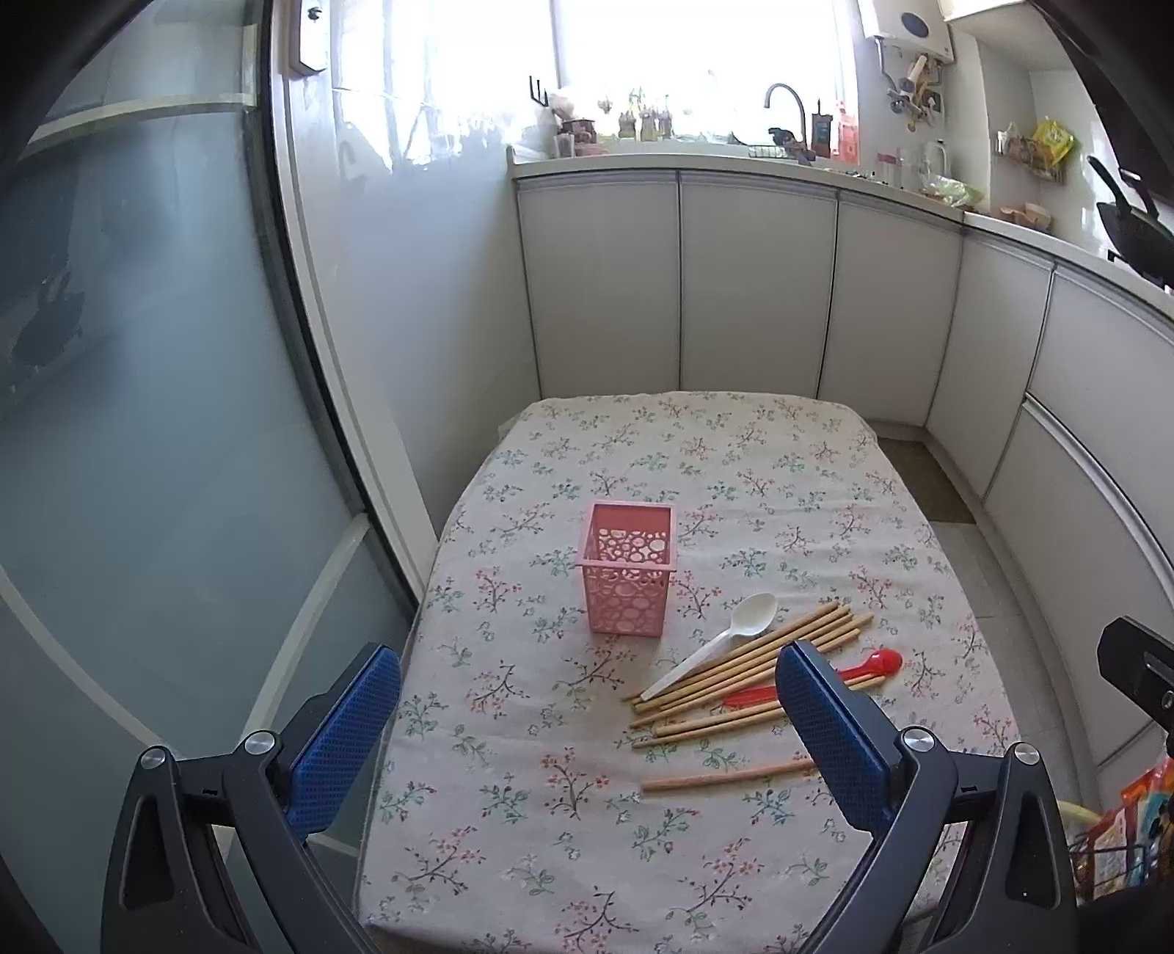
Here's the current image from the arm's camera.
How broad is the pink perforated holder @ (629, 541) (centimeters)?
7.3 centimeters.

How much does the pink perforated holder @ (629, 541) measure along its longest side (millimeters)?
120 millimeters.

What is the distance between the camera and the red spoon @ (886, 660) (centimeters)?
35.0 centimeters.

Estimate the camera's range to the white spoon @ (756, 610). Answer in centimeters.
41.1 centimeters.

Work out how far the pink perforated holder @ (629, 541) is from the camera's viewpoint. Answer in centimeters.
42.1 centimeters.

